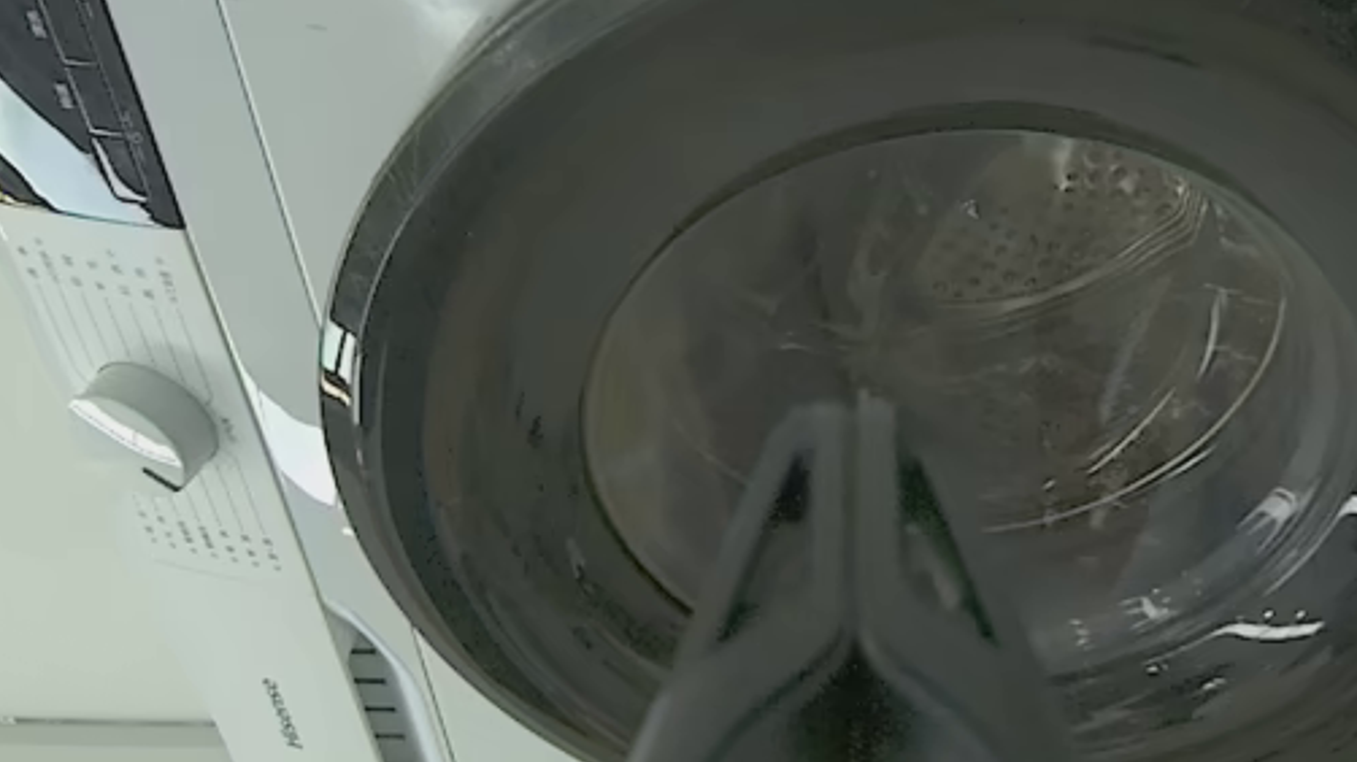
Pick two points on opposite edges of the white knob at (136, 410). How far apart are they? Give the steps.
True size ~ 5.3 cm
Opposite edges: (95, 376), (203, 465)
Size in the image = sqrt((203 - 95)**2 + (465 - 376)**2) = 140 px
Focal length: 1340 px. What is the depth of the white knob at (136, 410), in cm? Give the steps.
Depth = focal length * true size / size in the image = 1340 * 5.3 / 140 = 50.7 cm
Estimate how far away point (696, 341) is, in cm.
50.8
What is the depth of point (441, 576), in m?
0.530
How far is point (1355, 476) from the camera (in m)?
0.521
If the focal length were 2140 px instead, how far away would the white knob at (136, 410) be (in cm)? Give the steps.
Depth = focal length * true size / size in the image = 2140 * 5.3 / 140 = 81.0 cm
